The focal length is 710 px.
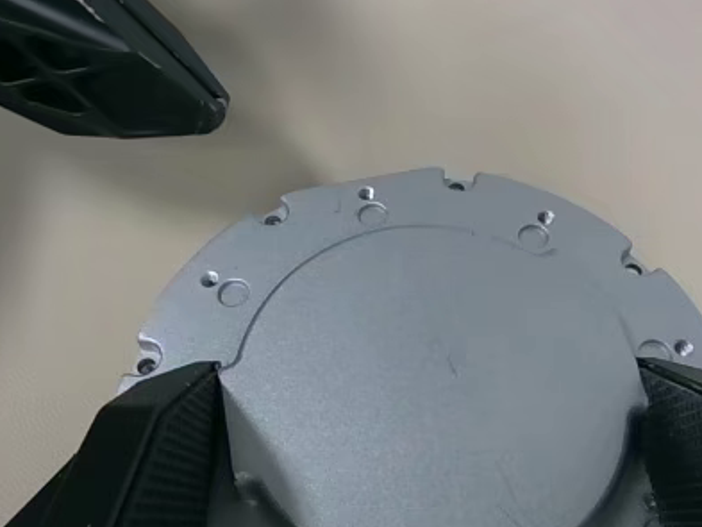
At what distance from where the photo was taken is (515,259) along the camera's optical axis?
105 mm

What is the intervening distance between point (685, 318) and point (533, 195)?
0.030m

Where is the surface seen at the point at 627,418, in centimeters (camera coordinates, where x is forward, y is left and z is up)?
(9.2, -3.7, -2.1)

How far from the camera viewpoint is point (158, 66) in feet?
0.384

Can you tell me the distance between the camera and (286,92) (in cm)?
18.9

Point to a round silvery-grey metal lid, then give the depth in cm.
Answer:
(431, 417), 9.1 cm

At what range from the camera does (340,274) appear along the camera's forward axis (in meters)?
0.104

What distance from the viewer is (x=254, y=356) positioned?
98 millimetres

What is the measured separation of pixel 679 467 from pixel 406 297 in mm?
41

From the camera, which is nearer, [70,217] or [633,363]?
[633,363]

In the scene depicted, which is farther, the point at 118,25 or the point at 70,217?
the point at 70,217

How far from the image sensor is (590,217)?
113mm

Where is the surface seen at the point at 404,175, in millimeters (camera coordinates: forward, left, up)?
(117, -9, 14)

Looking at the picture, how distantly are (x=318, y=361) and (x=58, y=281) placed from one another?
9.3 cm

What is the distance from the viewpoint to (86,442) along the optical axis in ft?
0.228

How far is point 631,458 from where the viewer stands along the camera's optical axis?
9.2 centimetres
